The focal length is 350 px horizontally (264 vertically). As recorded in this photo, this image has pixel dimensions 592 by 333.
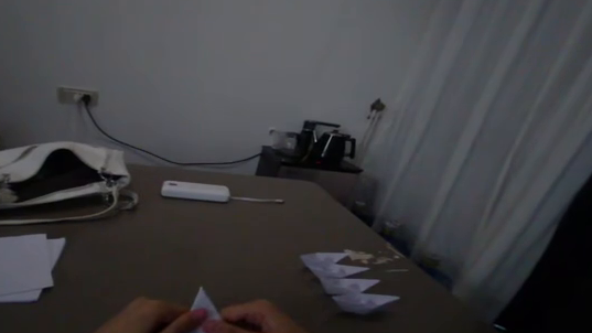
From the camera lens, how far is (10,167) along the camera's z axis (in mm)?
537

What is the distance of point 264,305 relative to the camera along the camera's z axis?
313 millimetres

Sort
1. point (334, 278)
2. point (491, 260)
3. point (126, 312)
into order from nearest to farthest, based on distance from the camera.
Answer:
point (126, 312) < point (334, 278) < point (491, 260)

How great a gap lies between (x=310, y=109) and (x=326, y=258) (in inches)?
49.06

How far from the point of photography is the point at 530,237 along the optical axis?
3.436 ft

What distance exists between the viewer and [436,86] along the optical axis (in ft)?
5.119

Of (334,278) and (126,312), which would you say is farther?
(334,278)

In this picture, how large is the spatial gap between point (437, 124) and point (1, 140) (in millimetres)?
1768

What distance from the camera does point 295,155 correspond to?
1.593m

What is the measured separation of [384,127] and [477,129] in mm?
482

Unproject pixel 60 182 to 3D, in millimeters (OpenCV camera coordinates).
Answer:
(-430, 37, 583)

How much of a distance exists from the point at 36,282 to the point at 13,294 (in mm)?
26

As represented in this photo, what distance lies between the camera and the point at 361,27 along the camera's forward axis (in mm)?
1591

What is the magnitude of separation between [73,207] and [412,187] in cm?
132.1

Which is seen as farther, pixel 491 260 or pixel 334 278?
pixel 491 260

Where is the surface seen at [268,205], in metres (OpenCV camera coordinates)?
(-0.065, 0.121, 0.796)

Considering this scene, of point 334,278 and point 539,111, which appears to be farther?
point 539,111

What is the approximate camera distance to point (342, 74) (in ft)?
5.425

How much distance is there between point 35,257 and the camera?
0.389m

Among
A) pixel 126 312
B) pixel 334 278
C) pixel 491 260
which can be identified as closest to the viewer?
pixel 126 312

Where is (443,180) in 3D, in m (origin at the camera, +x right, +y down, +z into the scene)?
(0.538, 0.078, 1.421)

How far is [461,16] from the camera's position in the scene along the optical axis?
4.888 feet

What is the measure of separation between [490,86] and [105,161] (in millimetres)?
1258
